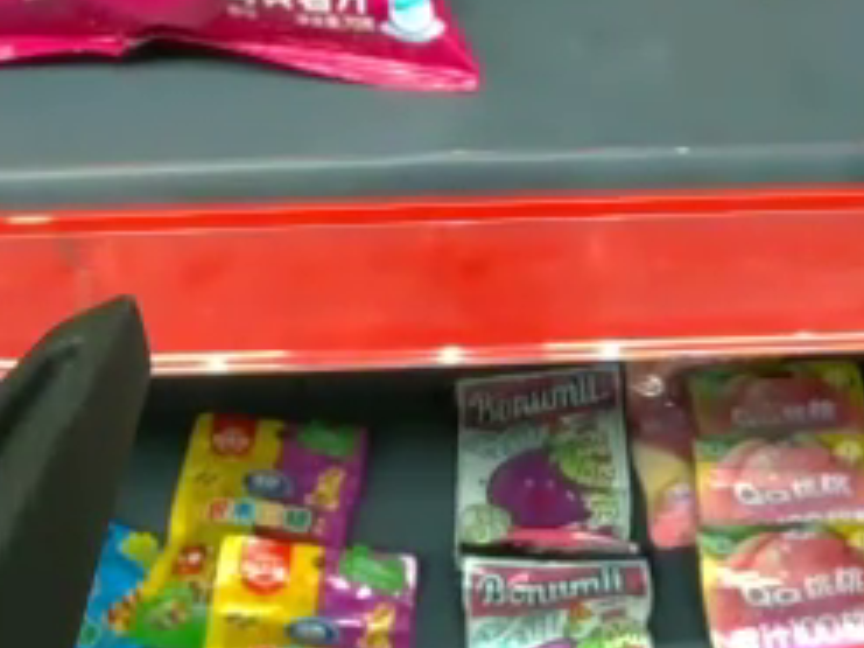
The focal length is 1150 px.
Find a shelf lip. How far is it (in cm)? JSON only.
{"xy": [386, 281], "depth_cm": 26.5}
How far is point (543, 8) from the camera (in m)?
0.316
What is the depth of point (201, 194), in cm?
26.5
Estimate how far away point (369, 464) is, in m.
0.728
